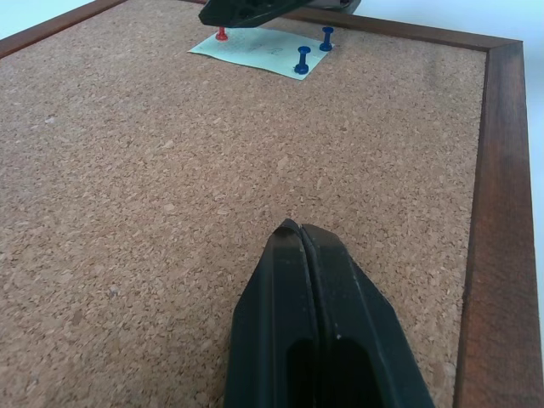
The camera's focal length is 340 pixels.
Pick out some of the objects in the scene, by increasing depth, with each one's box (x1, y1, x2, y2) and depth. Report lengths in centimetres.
cork board: [0, 0, 485, 407]; 12.4 cm
blue push pin: [294, 46, 310, 75]; 17.4 cm
light green paper: [189, 28, 327, 80]; 19.2 cm
blue push pin: [320, 26, 334, 52]; 19.3 cm
red push pin: [215, 27, 229, 42]; 20.4 cm

